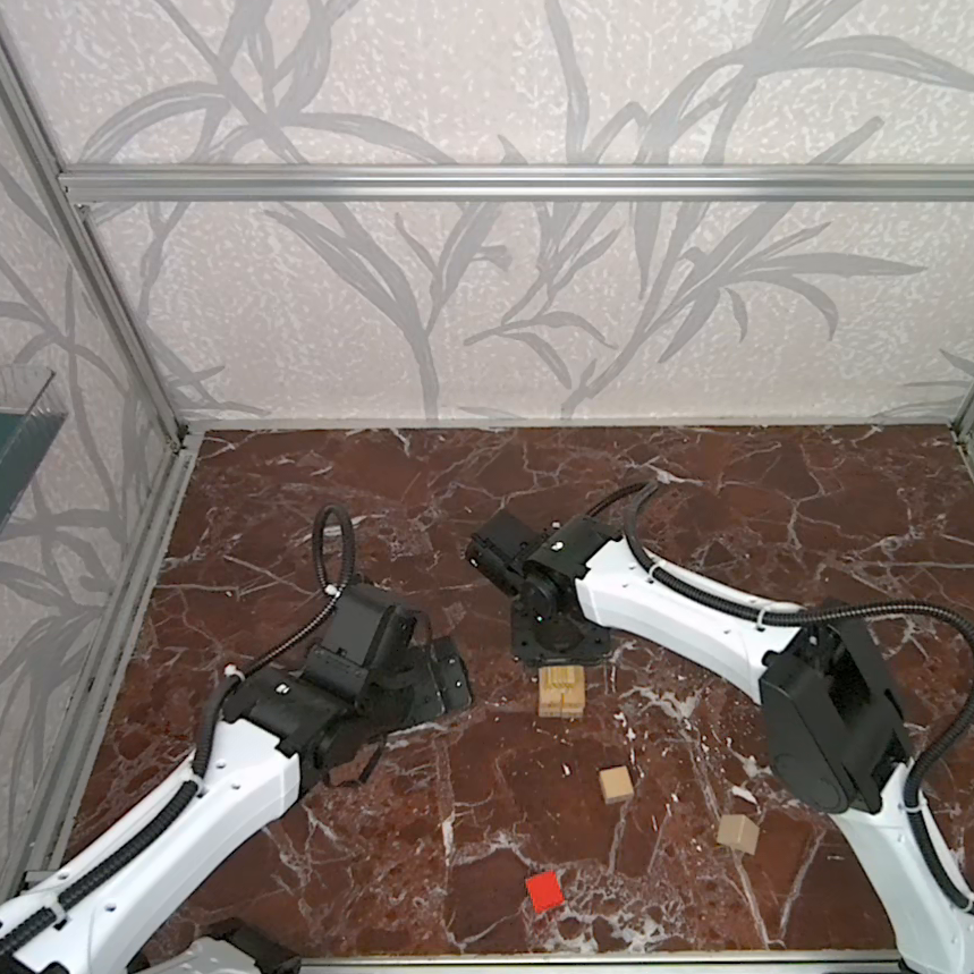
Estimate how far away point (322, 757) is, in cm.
57.2
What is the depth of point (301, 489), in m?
1.17
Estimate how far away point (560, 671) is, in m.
0.92
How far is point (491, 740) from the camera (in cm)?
93.3
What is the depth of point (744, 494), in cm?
116.5
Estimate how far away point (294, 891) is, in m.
0.83
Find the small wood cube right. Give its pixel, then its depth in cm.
(738, 830), 85.0 cm
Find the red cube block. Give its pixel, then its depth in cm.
(545, 892), 81.9 cm
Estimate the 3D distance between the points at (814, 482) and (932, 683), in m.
0.32
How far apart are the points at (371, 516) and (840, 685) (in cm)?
70.8
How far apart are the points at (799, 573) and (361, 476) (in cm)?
61.4
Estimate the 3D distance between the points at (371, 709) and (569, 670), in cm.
31.6
